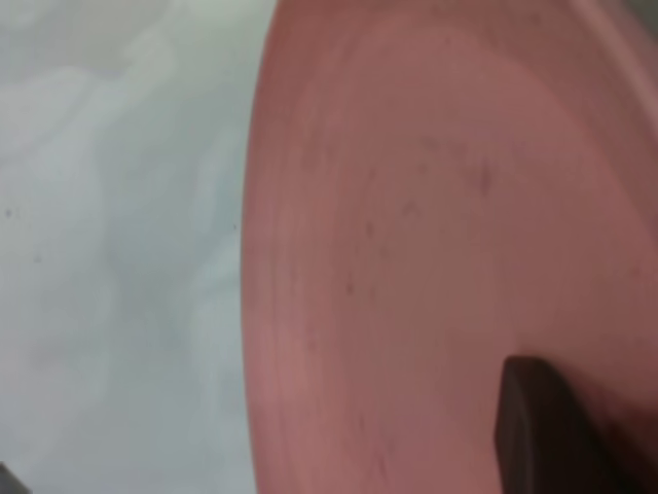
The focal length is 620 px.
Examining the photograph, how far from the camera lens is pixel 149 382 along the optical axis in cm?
36.6

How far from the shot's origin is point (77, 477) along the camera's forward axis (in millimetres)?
363

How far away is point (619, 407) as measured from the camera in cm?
10.6

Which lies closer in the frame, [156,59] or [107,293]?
[107,293]

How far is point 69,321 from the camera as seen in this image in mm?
405

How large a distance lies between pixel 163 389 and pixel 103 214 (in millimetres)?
137

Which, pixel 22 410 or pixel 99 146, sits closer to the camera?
pixel 22 410

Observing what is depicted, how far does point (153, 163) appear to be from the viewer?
1.396ft

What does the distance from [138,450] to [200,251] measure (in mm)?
119

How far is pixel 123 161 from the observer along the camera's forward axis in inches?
17.19

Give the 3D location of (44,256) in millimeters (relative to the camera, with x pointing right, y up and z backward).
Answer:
(-192, -3, -434)

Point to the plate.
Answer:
(411, 257)

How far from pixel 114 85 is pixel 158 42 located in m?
0.046

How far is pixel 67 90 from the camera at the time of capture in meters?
0.484

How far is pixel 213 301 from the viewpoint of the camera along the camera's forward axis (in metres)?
0.368

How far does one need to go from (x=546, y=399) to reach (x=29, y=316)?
0.392 meters

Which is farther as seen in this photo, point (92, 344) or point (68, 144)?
point (68, 144)

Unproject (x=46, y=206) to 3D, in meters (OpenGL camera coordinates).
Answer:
(-0.198, 0.033, -0.451)
